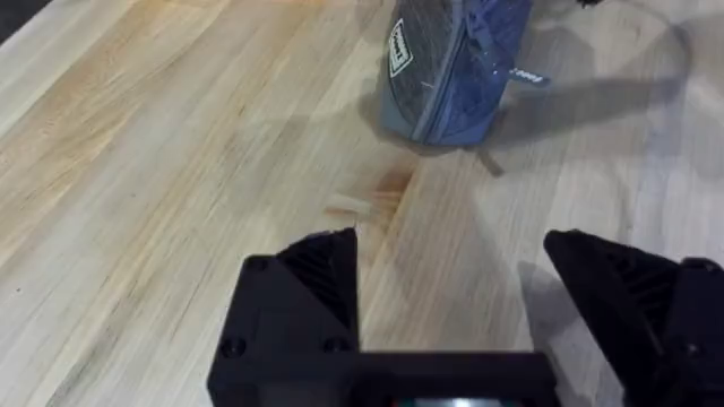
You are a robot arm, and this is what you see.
What's the distance between the point at (265,57) and the bag at pixel (453,68)? Round it.
Answer: about 18 cm
What's the distance between the point at (661,34) and the point at (645,187)? Round it.
Answer: about 15 cm
What's the distance between the point at (205,344) and the point at (591,241)? Round it.
Answer: about 21 cm
What's the distance between the point at (118,271) and the point at (577,351)? Round it.
Answer: about 28 cm
What's the camera depth reading for the point at (577,351)? Round it.
Answer: about 22 cm
Report the depth value at the bag at pixel (453,68). Round it.
Answer: about 24 cm
What's the depth to the point at (205,344)? Round it.
Answer: about 24 cm
